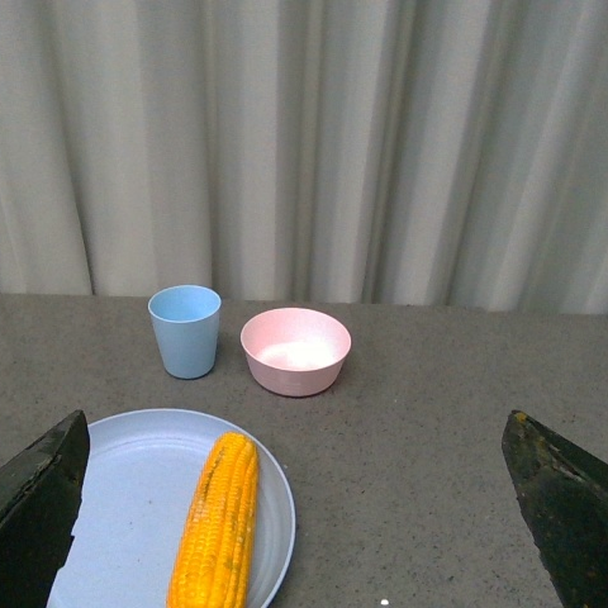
Robot, how far up or down in your own frame do you need to shift to line up with the corn, in cm?

Down: 22.6 centimetres.

With 30 centimetres more along my pointing direction, would I still be short of the corn? Answer yes or no.

No.

How far is the corn laterally from where the fingertips are, in cm?

Left: 2.7 centimetres.

